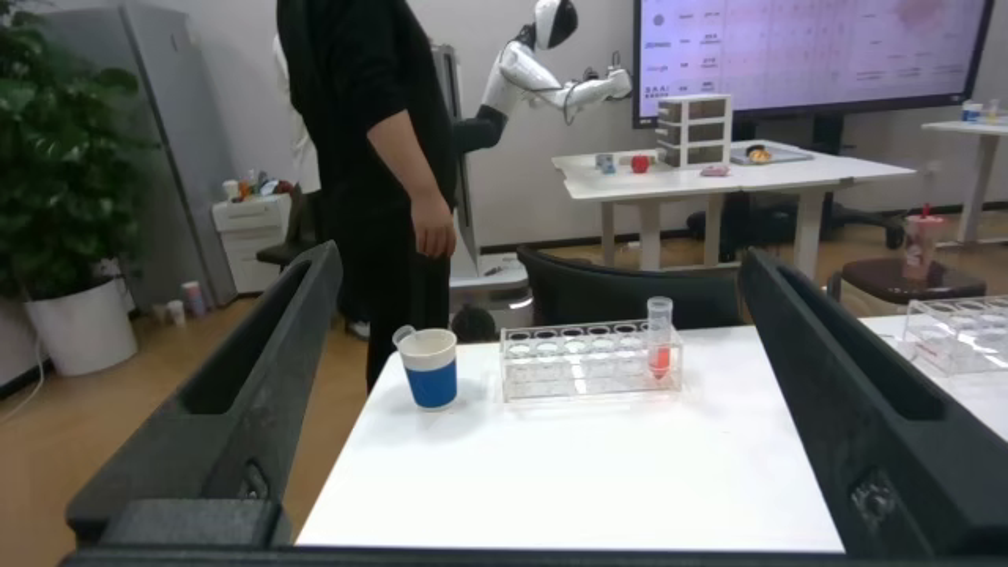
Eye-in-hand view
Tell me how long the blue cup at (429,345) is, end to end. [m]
0.103m
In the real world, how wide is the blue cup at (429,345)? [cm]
6.4cm
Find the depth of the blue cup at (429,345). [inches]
27.0in
